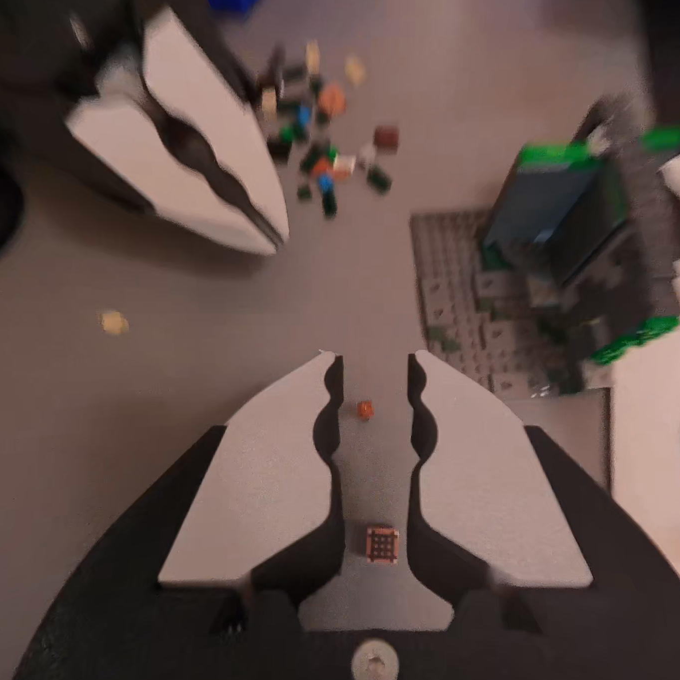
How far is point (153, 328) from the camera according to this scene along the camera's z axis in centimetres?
25.5

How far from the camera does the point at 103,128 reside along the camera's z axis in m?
0.190

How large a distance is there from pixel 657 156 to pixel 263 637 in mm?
253

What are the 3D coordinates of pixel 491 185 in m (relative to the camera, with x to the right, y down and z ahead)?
(0.105, -0.100, 0.276)

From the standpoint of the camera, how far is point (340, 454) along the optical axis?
8.66 inches

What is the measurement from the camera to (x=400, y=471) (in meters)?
0.214

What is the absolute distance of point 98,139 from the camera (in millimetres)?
190

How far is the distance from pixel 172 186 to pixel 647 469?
11.03 inches

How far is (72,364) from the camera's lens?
0.250 meters

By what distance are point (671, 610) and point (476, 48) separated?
37.2 cm

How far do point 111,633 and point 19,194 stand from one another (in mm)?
319

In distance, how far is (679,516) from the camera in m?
0.190

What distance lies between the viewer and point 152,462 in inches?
8.90

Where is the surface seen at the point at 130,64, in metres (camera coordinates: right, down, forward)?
(-0.089, -0.117, 0.202)

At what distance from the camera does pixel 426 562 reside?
0.221ft

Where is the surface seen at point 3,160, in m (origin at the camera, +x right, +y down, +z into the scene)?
(-0.218, -0.113, 0.304)
